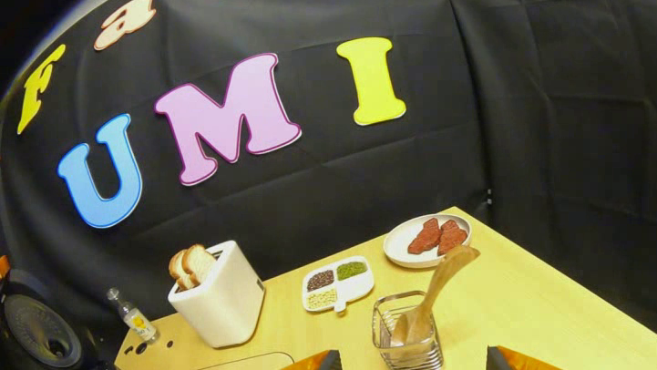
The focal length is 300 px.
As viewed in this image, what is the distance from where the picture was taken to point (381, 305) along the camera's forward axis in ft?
1.175

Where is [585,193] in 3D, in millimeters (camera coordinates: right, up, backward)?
(731, 1, -611)

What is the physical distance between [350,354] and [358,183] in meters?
0.555

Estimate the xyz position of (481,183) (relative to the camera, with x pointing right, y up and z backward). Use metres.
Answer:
(0.548, 0.017, -0.960)

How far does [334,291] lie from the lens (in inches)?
22.00

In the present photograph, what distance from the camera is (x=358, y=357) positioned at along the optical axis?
0.372 m

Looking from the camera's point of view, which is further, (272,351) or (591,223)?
(591,223)

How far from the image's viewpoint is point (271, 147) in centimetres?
77.6

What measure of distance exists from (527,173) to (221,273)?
36.63 inches

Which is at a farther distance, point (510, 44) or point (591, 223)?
point (510, 44)

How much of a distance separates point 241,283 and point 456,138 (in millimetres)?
808

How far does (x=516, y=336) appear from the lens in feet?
0.937

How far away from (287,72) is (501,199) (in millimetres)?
856

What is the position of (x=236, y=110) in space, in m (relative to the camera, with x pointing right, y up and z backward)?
(-0.255, 0.226, -0.736)

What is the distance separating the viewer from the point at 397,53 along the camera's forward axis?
821 mm

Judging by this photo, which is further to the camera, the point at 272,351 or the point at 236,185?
the point at 236,185

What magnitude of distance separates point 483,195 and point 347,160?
0.541m

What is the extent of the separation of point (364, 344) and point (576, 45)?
1.012 m

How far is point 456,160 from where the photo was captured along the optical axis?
0.918 metres

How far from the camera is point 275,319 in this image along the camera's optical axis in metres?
0.551

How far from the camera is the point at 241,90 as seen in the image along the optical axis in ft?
2.399
